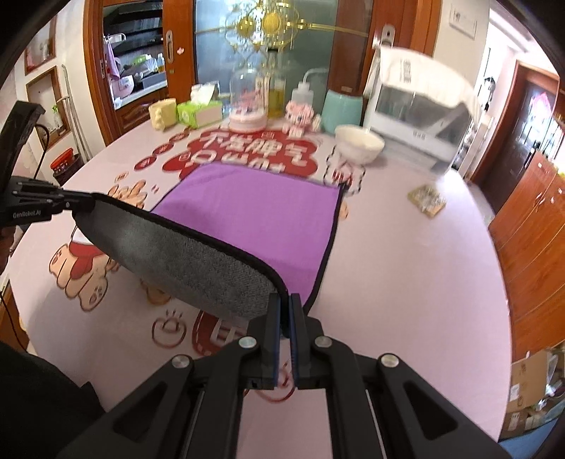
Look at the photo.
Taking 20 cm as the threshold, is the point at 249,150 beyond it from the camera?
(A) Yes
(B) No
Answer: A
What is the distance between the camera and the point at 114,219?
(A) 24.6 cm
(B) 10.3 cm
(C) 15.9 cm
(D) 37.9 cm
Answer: C
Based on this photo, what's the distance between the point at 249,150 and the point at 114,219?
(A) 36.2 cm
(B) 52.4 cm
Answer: A
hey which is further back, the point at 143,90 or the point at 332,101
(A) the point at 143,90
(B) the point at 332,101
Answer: A
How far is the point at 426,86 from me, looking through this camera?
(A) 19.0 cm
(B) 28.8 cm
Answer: B
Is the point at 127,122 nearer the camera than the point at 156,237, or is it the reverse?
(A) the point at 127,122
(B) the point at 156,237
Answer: B
